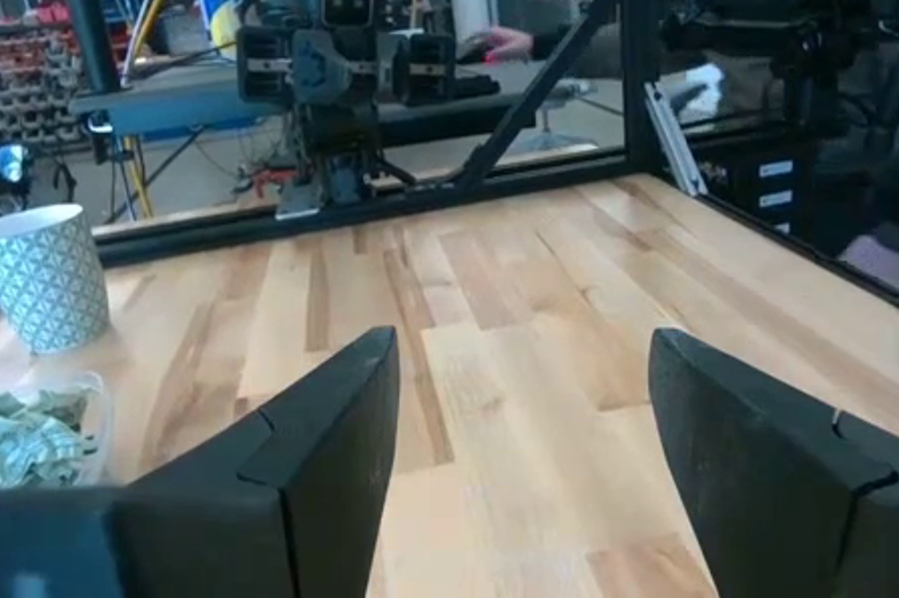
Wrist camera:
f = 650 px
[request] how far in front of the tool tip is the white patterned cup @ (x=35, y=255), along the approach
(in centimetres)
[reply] Along where the gripper points, the separation between its tips and the white patterned cup @ (x=35, y=255) is 29.8 cm.
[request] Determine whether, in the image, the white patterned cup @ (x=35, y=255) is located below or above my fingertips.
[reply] The white patterned cup @ (x=35, y=255) appears above the fingertips in the image.
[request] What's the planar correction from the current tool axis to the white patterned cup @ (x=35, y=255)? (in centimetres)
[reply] The in-plane displacement from the gripper axis to the white patterned cup @ (x=35, y=255) amounts to 29.6 cm left and 9.7 cm down.
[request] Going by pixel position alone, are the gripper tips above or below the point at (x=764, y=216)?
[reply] In the frame, the gripper tips are below the point at (x=764, y=216).
